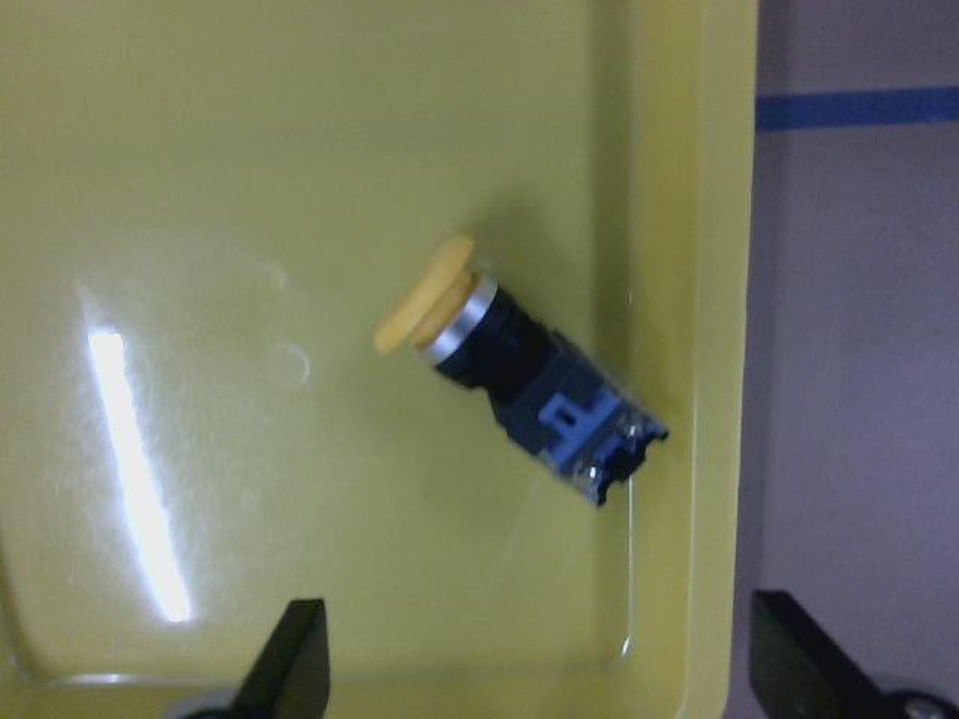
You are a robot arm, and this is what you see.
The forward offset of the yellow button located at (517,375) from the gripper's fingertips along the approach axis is 2.4 centimeters.
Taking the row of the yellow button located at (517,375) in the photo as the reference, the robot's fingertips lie below it.
